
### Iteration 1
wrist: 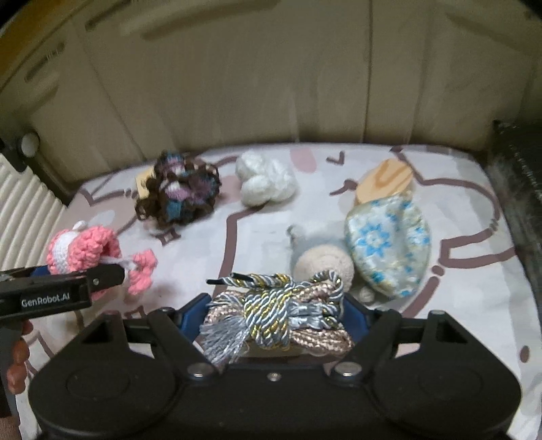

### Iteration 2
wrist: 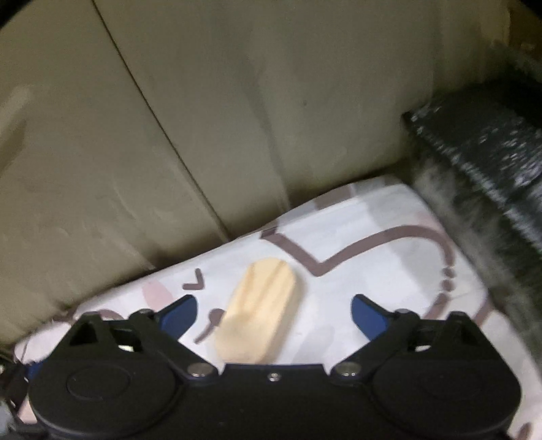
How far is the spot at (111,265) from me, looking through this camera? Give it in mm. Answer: 209
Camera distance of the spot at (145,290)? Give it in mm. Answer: 239
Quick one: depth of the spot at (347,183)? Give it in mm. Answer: 261
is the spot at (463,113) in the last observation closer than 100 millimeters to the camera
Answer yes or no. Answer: No
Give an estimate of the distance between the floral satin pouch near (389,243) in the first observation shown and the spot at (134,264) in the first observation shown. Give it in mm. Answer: 208
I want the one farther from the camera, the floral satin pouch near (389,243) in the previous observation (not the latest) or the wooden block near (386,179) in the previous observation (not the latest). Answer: wooden block
